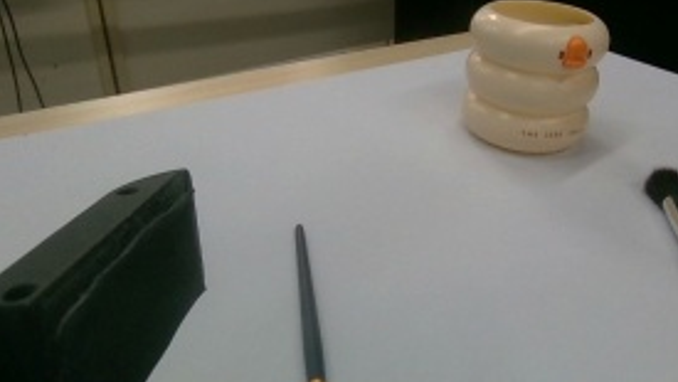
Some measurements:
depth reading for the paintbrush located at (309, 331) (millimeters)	244
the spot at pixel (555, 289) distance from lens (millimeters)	271
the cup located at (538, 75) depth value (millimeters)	358
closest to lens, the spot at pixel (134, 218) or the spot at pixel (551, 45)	spot at pixel (134, 218)
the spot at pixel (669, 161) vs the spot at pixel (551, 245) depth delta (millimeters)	84
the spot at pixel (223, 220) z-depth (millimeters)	320
